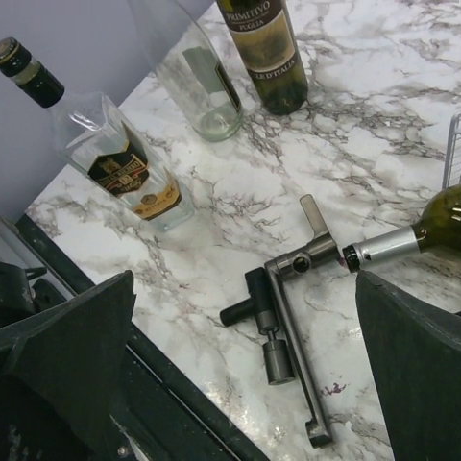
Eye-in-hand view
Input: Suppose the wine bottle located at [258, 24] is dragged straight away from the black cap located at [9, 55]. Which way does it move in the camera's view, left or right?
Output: right
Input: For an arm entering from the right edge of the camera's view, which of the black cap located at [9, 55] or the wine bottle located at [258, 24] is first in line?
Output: the wine bottle
